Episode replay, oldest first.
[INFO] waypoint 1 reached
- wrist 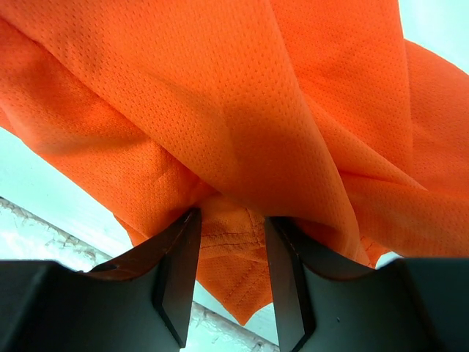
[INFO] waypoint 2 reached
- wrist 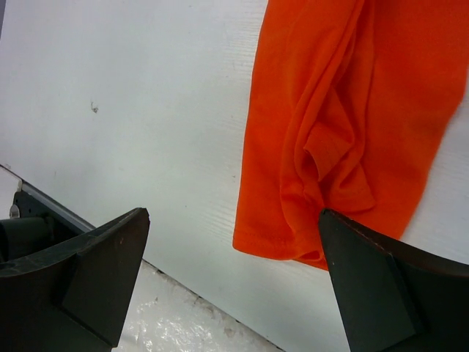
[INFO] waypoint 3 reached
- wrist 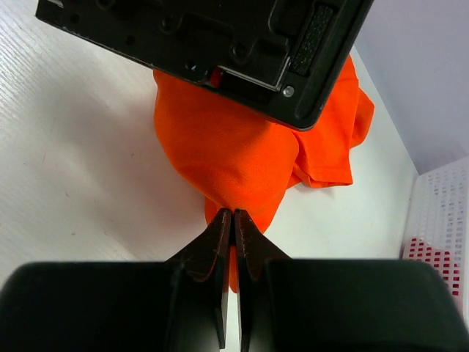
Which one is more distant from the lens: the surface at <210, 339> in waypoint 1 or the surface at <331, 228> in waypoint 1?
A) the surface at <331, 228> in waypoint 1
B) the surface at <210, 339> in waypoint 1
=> B
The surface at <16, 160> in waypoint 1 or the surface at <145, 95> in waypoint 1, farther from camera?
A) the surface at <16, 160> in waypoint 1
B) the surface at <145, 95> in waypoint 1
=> A
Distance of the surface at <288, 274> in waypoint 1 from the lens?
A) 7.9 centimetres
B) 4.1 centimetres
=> A
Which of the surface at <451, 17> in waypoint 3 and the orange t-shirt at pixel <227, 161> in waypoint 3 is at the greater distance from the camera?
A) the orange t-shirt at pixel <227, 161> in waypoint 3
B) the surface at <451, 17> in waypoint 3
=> B
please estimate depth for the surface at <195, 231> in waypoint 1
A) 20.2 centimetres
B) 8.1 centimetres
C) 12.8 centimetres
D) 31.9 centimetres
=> C
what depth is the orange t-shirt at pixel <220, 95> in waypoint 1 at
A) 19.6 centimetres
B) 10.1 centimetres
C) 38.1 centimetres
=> B
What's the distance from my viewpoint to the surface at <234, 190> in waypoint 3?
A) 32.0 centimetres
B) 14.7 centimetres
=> B
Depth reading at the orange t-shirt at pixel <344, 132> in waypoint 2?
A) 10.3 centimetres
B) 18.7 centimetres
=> B
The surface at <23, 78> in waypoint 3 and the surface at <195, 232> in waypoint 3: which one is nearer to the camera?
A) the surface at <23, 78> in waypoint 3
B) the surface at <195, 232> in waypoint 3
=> A
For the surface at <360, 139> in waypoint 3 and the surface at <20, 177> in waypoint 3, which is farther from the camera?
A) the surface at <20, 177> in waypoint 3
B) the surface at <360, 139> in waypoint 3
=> B
